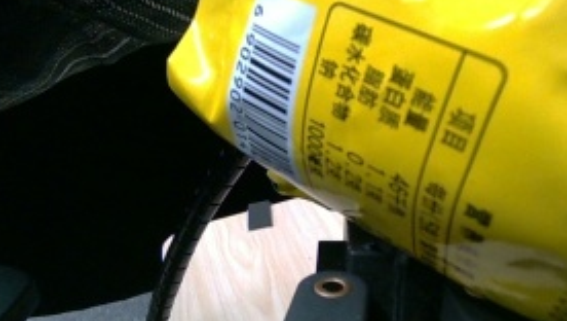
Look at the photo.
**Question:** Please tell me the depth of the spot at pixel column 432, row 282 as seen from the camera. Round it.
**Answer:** 8 cm

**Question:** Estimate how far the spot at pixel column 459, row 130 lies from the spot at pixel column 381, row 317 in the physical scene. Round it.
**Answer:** 4 cm

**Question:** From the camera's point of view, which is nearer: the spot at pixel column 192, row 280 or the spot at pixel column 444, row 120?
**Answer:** The spot at pixel column 444, row 120

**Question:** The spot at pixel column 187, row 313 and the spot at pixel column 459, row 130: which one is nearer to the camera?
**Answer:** The spot at pixel column 459, row 130

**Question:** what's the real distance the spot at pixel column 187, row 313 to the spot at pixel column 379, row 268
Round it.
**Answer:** 26 cm

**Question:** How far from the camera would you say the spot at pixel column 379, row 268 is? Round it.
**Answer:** 8 cm

